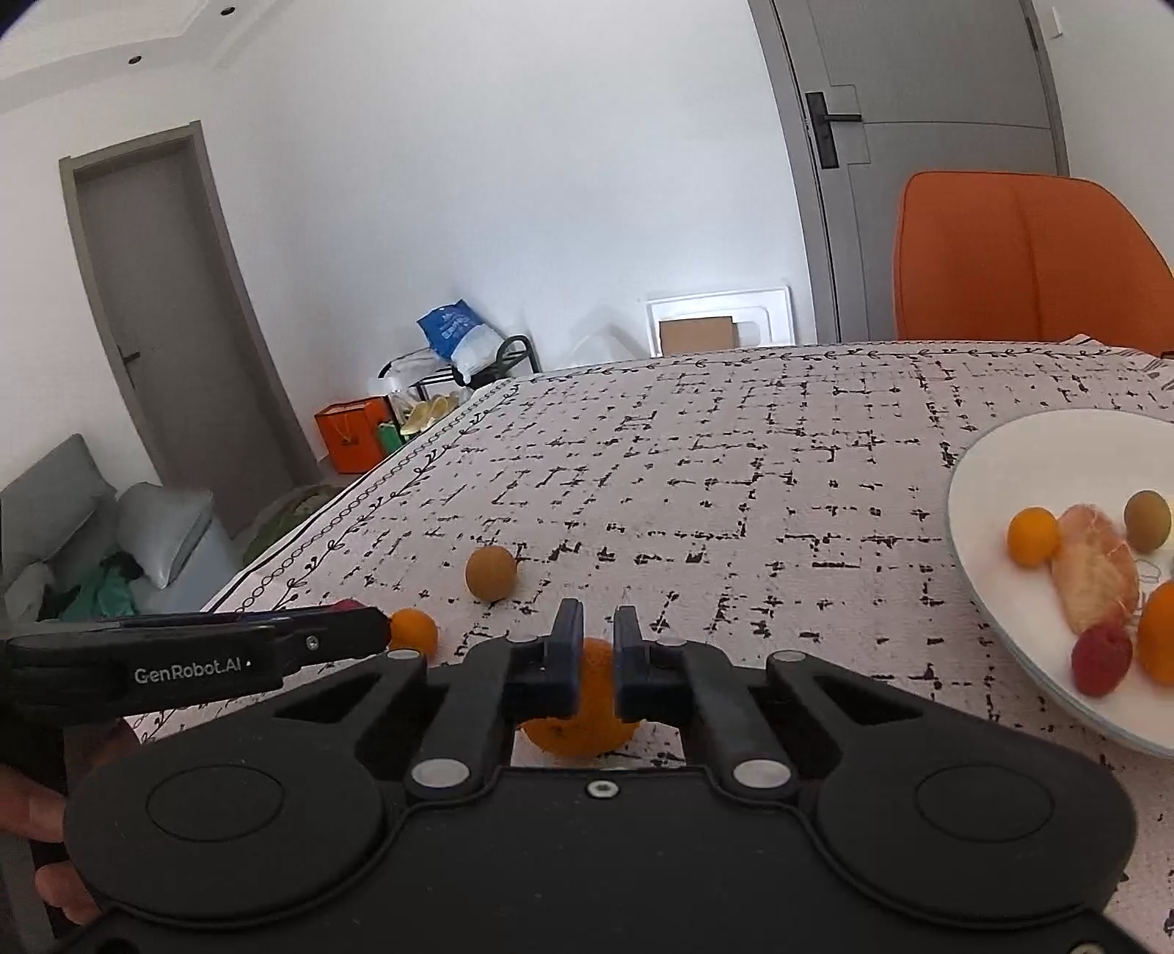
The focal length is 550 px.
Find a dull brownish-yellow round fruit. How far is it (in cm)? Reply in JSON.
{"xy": [491, 571], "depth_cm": 25.6}
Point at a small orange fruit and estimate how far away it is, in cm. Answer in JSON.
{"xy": [1033, 534], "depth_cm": 16.8}
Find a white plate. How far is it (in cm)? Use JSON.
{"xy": [1057, 459], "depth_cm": 19.5}
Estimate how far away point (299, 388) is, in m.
2.420
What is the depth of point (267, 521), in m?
2.322
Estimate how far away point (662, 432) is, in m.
0.375
